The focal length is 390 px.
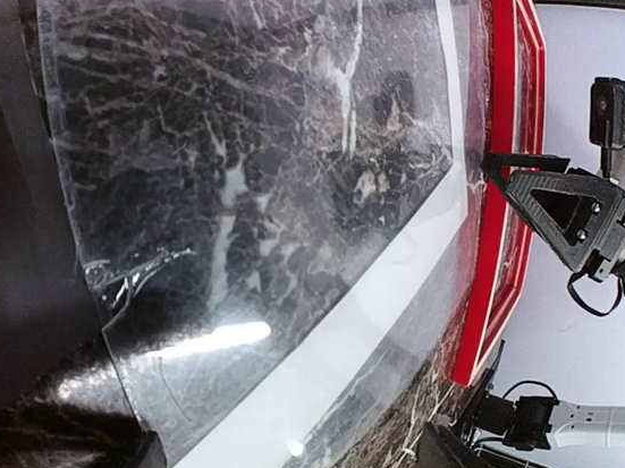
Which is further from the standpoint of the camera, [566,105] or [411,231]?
[566,105]

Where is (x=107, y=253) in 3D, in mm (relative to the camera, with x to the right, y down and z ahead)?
(-43, 4, 74)

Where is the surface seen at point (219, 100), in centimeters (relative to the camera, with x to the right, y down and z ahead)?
(-2.2, -3.3, 9.0)

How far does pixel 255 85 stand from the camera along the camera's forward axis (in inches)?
3.85

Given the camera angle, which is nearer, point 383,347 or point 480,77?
point 383,347

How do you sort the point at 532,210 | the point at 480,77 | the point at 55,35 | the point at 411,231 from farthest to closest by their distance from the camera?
the point at 480,77 → the point at 532,210 → the point at 411,231 → the point at 55,35

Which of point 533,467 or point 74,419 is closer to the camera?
point 74,419

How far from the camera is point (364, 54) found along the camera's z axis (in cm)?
13.6

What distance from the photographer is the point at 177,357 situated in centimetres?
9.3

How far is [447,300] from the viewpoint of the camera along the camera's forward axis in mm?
281

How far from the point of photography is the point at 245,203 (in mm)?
103

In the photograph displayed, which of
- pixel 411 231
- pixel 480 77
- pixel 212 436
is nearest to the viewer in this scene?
pixel 212 436

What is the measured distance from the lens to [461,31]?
22.0 cm

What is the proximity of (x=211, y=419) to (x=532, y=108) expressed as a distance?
634mm

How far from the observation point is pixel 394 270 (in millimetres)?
187

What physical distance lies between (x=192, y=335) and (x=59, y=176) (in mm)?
53

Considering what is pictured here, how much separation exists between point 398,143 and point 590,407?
601mm

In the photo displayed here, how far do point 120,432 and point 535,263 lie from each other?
2.590ft

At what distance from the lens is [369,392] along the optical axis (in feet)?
0.65

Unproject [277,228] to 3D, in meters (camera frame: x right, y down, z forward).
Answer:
(-0.010, -0.002, 0.115)

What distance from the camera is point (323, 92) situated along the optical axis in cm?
12.1

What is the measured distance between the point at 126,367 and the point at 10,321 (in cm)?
3.1

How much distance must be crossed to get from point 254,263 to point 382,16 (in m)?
0.11
